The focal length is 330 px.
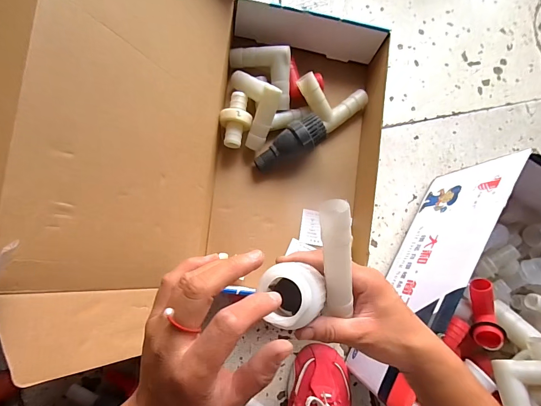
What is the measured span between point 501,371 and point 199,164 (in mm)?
456

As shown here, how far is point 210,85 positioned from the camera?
0.440m

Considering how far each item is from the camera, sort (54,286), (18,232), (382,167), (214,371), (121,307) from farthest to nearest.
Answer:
(382,167), (121,307), (54,286), (18,232), (214,371)

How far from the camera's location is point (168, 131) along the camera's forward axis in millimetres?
371

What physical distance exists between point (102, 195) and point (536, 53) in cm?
79.3

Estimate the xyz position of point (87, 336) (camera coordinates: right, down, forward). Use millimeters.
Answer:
(-163, 119, 275)

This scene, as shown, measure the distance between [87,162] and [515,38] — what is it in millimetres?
764

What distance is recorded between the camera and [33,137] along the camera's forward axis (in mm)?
242

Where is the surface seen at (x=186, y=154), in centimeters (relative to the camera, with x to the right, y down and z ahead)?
(-10.3, -5.7, 40.0)

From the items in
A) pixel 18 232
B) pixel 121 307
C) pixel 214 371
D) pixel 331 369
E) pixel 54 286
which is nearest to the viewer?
pixel 214 371

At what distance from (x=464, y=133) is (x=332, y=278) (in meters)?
0.491

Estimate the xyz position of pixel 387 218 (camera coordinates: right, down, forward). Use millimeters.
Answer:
(194, 28, 559)

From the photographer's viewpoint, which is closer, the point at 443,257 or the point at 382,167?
the point at 443,257

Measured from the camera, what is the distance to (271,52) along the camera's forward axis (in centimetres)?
51.1

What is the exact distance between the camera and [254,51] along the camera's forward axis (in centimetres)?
51.6

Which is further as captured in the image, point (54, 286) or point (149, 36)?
point (149, 36)

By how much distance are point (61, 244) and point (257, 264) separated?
6.77 inches

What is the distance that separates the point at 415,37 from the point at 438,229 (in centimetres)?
36.1

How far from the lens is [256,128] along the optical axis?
500mm

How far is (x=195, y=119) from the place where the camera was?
41.1 cm

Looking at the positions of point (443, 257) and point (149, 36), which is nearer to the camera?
point (149, 36)

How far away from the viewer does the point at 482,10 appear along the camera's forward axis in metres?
0.655

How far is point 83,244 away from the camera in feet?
0.921
